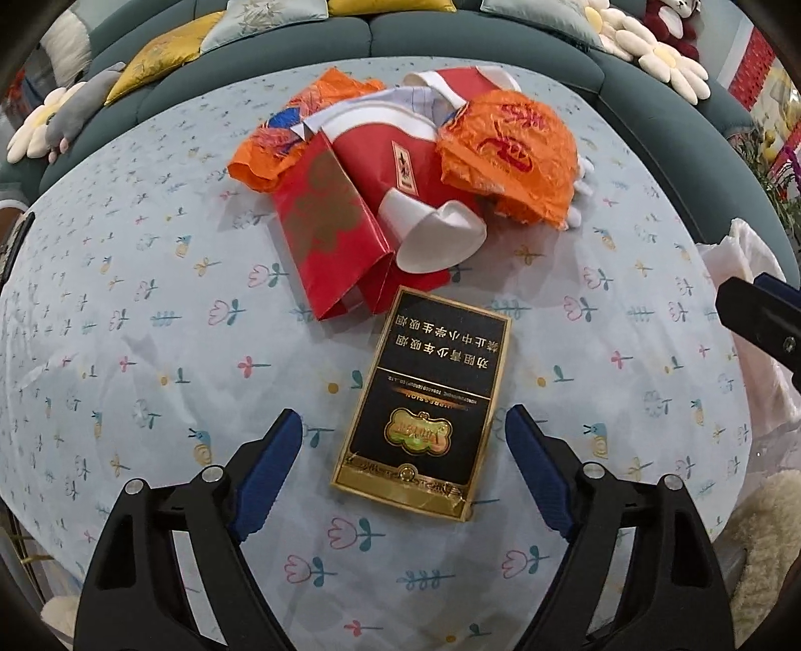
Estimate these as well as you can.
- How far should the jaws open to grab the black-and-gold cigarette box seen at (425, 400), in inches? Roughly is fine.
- Approximately 2 inches.
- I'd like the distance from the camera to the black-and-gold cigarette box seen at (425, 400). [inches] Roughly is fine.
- Approximately 5 inches.
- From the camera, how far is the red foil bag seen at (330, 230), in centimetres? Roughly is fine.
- Approximately 13 centimetres.
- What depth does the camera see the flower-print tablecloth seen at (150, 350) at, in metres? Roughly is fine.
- Approximately 0.14 metres.
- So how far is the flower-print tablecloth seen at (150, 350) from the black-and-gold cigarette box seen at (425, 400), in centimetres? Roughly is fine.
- Approximately 16 centimetres.
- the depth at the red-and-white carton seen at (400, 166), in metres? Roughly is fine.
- Approximately 0.13 metres.
